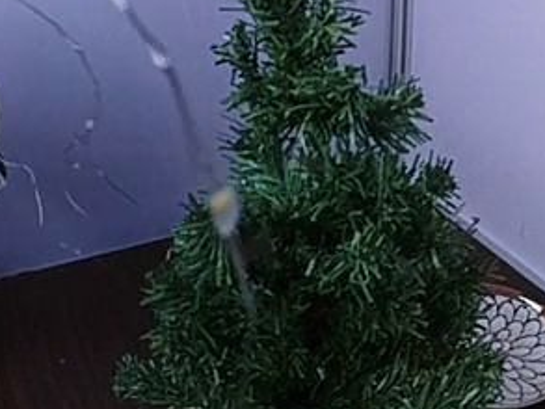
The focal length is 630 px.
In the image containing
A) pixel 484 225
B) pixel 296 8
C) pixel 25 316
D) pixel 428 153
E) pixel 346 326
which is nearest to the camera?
pixel 296 8

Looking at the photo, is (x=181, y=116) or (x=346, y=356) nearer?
(x=346, y=356)

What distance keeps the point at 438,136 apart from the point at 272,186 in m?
0.710

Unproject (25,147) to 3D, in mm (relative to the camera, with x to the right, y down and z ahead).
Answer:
(-337, -79, 816)

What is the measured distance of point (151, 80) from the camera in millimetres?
858

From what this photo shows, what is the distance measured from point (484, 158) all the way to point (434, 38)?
0.673ft

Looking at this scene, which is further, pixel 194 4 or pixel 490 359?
pixel 194 4

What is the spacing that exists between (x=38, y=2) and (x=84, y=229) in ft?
1.116

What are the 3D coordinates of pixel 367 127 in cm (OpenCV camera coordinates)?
(4.5, -3.6, 29.6)

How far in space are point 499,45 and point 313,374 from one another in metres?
0.632

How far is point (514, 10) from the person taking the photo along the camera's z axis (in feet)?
2.544

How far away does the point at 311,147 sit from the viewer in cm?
29.9

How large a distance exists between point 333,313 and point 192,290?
0.077 m

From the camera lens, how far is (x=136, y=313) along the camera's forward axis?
769 millimetres

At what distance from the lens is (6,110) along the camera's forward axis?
30.71 inches

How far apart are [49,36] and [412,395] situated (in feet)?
2.105

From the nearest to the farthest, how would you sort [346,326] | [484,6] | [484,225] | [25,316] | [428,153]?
[346,326]
[25,316]
[484,6]
[484,225]
[428,153]

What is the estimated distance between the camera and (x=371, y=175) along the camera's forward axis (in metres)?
0.295

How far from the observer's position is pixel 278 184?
1.118ft

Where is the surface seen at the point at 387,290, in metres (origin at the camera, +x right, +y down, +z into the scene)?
(0.056, 0.041, 0.299)

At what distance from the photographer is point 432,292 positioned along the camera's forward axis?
369mm

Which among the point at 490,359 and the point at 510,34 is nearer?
the point at 490,359

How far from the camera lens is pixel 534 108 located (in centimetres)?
78.7
